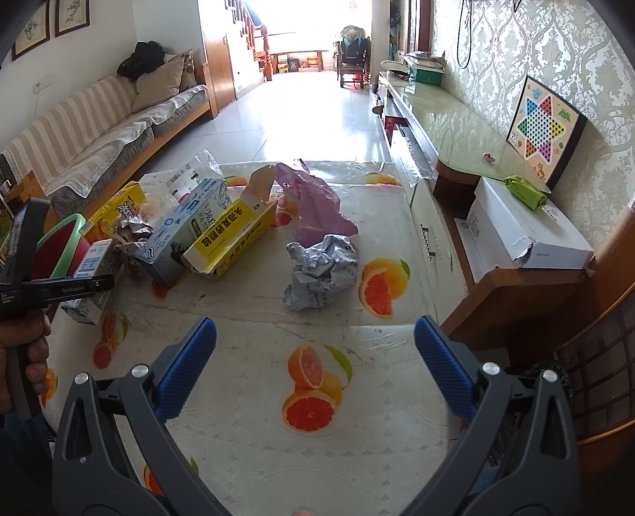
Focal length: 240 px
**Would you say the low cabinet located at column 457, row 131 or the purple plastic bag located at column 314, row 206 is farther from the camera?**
The low cabinet.

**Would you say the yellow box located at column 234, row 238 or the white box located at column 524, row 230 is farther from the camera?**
The white box.

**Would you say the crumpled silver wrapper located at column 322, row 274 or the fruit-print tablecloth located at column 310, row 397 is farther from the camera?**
The crumpled silver wrapper.

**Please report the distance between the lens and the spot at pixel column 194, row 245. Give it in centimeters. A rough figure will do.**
About 24 cm.

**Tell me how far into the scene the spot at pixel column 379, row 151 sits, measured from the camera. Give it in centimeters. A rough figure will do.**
About 136 cm.

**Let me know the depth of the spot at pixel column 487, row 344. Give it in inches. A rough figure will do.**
About 20 in.

